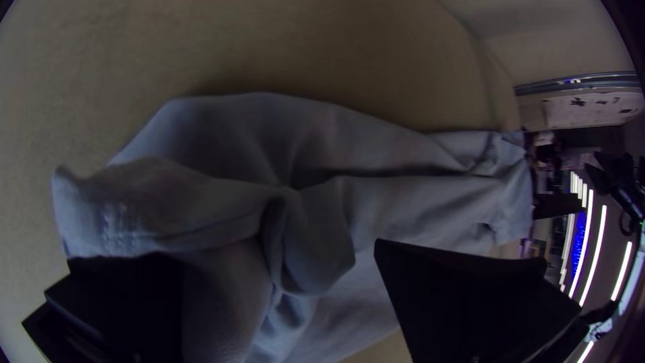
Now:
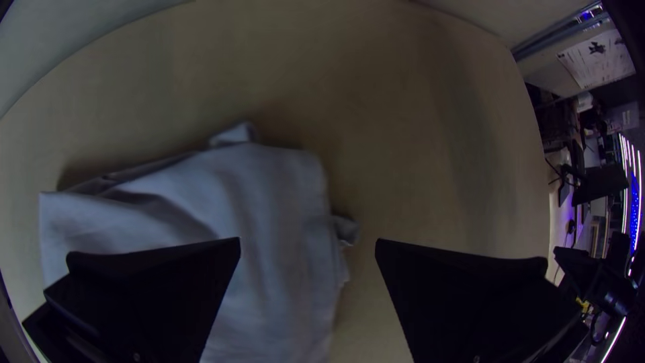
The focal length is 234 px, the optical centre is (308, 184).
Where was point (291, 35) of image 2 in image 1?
[430, 27]
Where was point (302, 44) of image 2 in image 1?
[437, 38]
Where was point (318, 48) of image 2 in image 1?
[445, 47]
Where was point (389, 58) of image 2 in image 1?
[473, 73]
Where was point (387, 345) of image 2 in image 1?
hidden
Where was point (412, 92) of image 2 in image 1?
[483, 103]
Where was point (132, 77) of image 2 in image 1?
out of view
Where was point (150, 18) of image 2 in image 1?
out of view
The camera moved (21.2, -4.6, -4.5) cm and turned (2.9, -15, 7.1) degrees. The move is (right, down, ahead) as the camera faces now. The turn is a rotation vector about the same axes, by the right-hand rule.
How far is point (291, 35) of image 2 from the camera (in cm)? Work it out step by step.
Same point in image 1: (430, 27)
Lens distortion: too large to triangulate
Depth by eye: about 23.6 cm
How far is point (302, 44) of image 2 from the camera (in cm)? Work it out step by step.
Same point in image 1: (437, 38)
Lens distortion: too large to triangulate
Depth by eye: about 23.8 cm
